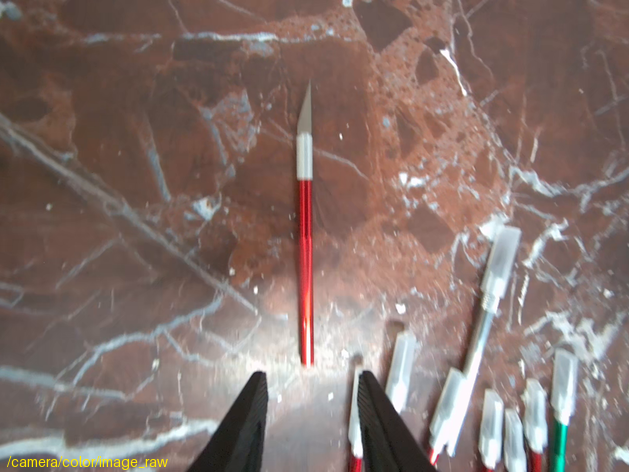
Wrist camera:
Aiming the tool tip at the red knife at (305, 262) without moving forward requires 0.1 in to the left and 0.5 in up.
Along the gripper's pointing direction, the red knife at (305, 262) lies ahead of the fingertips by 2.2 in.
